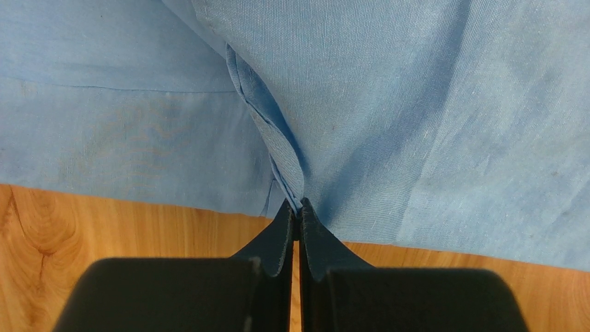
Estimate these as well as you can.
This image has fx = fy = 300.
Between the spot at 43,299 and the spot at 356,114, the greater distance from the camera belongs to the spot at 43,299.
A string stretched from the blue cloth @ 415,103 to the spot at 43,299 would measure 28.1cm.
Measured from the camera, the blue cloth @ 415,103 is 14.8cm away.
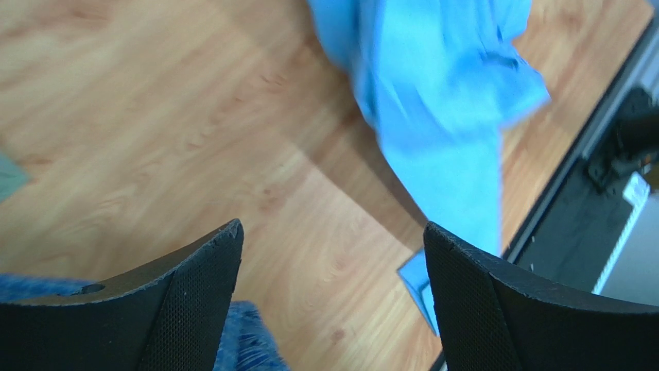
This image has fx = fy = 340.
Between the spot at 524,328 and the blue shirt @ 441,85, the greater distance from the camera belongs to the blue shirt @ 441,85.
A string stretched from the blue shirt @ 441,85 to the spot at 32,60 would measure 41.2cm.
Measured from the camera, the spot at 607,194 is 49.0cm away.
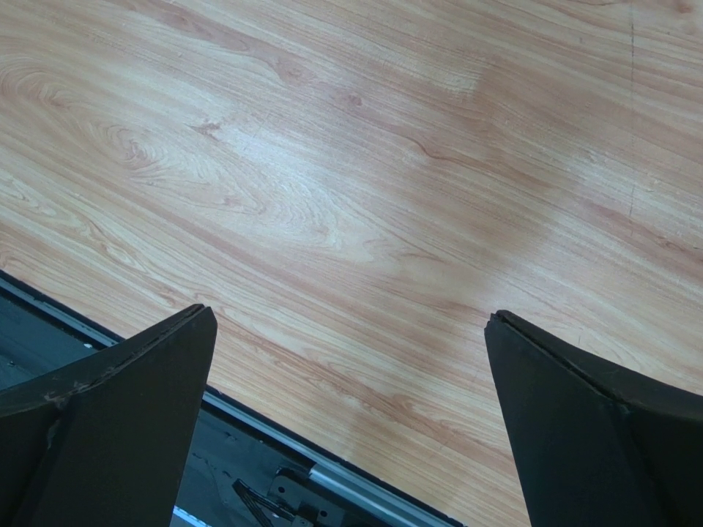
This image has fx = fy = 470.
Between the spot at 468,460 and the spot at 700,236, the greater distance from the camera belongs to the spot at 468,460.
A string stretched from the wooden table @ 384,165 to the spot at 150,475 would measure 24.3cm.
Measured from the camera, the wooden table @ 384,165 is 31.0cm away.
